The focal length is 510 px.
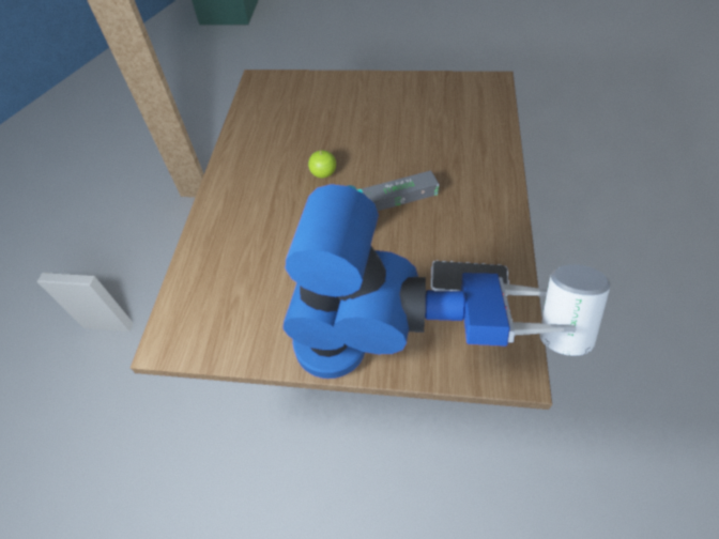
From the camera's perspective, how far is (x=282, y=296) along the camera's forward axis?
1.06 m

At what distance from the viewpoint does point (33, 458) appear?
1.82 metres

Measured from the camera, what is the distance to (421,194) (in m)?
1.19

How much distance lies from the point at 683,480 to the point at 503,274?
1.21m

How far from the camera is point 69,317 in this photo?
7.117 feet

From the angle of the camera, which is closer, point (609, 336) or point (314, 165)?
point (314, 165)

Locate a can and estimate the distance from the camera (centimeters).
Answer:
[576, 307], 68.1 centimeters

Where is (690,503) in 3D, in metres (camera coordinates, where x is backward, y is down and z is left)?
(-1.666, 0.745, -1.055)

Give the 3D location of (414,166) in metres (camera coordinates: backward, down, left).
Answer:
(-1.265, -0.255, -0.135)

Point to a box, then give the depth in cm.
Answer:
(402, 190), 116.8 cm

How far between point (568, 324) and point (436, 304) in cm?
17.6

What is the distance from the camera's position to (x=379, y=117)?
1.38 m

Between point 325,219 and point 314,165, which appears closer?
point 325,219

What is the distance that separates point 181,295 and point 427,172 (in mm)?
619

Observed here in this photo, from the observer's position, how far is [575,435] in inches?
70.88

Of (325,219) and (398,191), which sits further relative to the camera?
(398,191)

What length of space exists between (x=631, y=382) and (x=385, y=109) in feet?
4.44

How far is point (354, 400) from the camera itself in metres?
1.90

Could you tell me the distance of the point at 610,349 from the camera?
6.503 ft
